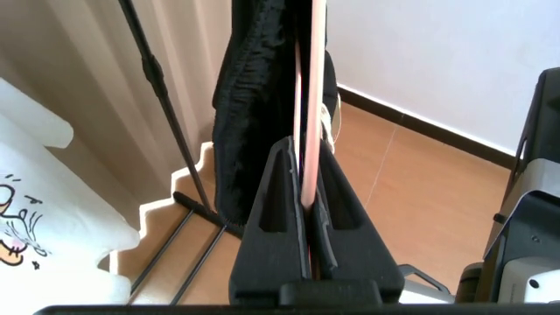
Relative to the camera, pixel [544, 164] sits at a depth of 32.6 cm.
The distance from the camera to pixel [386, 134] is 163.2 cm.
Pixel [75, 150] is at a depth of 79.4 cm.
Given pixel [453, 22] and pixel [367, 65], the farther one from the lens is pixel [367, 65].
The z-distance from the camera to pixel [55, 17] is 60.3 cm.
